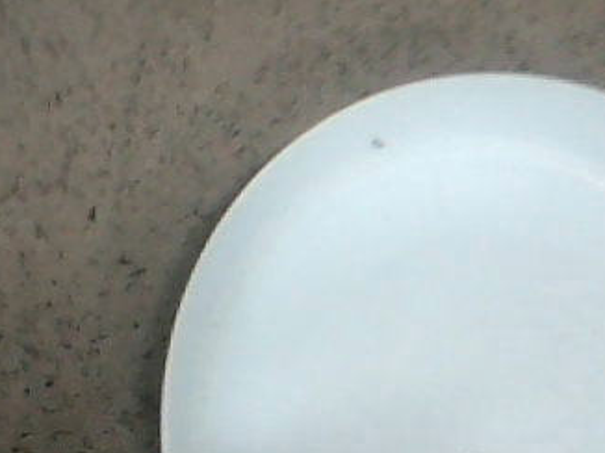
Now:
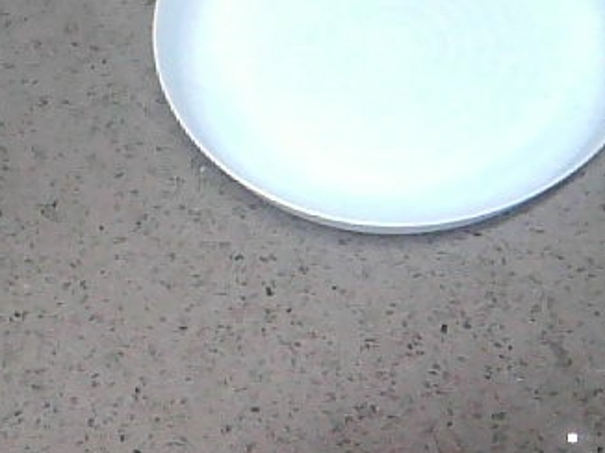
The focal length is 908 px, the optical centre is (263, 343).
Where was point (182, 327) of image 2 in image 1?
out of view
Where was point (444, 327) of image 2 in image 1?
out of view
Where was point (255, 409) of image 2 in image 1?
out of view
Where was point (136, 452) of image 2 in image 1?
out of view
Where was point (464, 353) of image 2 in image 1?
out of view
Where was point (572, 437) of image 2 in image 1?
out of view
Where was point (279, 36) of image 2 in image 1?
[353, 397]
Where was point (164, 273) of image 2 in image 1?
out of view
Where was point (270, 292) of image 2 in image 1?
out of view
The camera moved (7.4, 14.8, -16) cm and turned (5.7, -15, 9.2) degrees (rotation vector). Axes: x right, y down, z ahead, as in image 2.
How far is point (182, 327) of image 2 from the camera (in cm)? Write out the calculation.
Same point in image 1: out of view, so can't triangulate
Depth ≈ 31.9 cm
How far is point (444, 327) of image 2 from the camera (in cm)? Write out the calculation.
Same point in image 1: out of view, so can't triangulate
Depth ≈ 31.1 cm
